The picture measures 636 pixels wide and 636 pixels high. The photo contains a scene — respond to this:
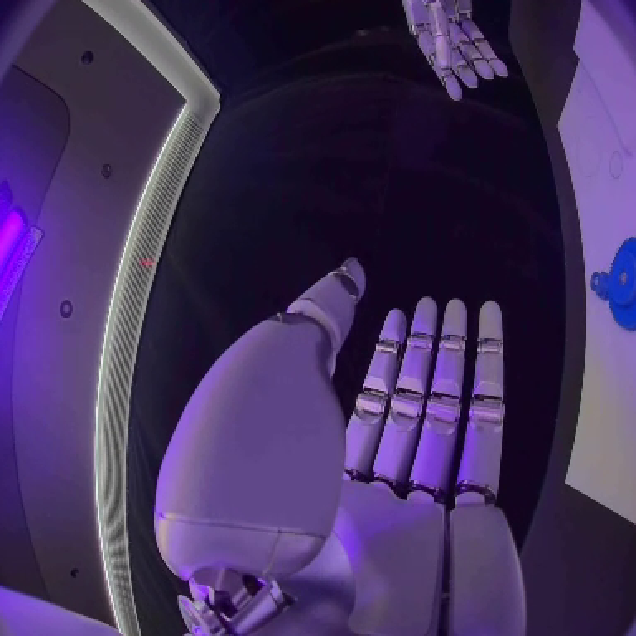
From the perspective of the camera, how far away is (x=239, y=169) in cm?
92.6

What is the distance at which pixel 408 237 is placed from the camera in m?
0.506

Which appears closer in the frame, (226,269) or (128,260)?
(226,269)

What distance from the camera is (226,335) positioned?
74.1 cm

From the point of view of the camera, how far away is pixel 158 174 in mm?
1138

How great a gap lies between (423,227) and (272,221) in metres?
0.482

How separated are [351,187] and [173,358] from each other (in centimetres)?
91.8

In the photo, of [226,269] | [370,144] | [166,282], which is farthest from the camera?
[166,282]

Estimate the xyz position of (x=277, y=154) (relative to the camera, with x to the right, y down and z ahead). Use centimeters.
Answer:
(-16.2, -52.4, 81.2)

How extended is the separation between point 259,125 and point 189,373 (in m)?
0.974

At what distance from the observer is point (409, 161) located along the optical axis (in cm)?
54.5

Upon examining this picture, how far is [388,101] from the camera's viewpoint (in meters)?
0.623

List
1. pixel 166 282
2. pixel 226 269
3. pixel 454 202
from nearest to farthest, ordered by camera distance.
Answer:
1. pixel 454 202
2. pixel 226 269
3. pixel 166 282

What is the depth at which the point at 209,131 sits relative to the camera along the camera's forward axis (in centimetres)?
127.6

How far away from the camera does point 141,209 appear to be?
1.098 m

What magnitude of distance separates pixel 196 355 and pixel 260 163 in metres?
0.680

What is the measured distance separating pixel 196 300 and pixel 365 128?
2.717 feet

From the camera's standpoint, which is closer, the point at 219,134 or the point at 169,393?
the point at 169,393

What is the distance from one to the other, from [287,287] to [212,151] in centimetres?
103.8

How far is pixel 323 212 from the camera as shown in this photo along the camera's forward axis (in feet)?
2.104

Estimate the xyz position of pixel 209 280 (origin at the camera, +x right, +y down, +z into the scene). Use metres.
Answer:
(-0.439, -0.128, 0.852)

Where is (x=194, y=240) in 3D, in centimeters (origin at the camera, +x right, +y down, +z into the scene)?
(-59.8, -31.1, 98.5)

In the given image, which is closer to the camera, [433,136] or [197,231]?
[433,136]
